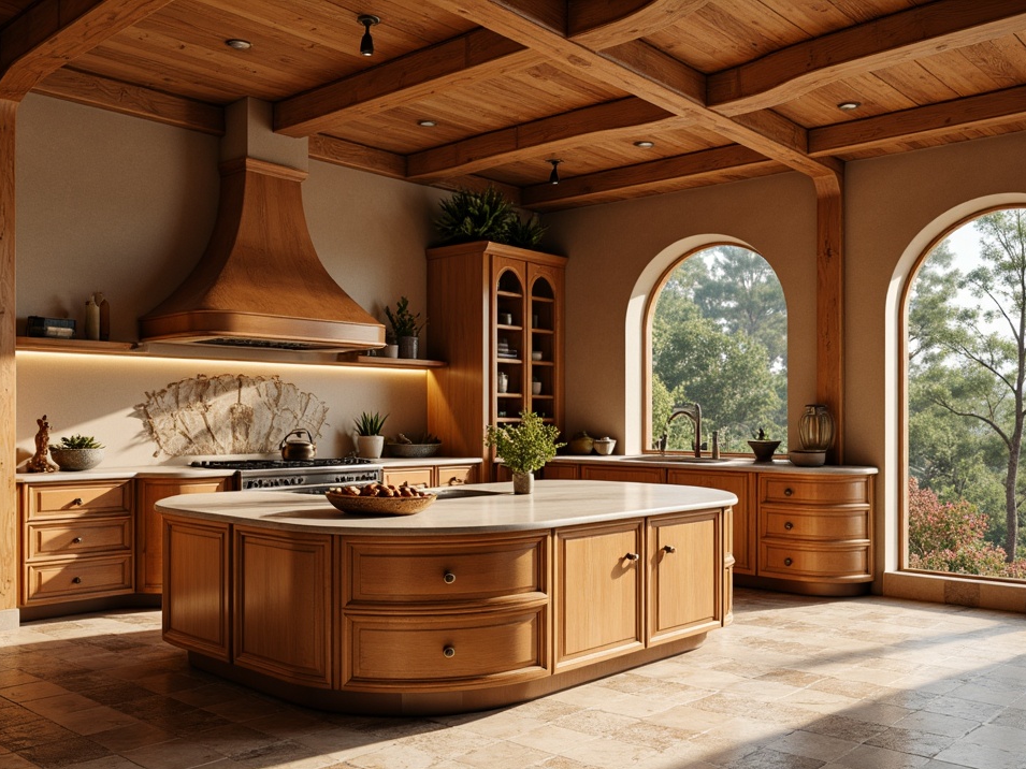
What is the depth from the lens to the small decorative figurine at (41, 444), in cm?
570.3
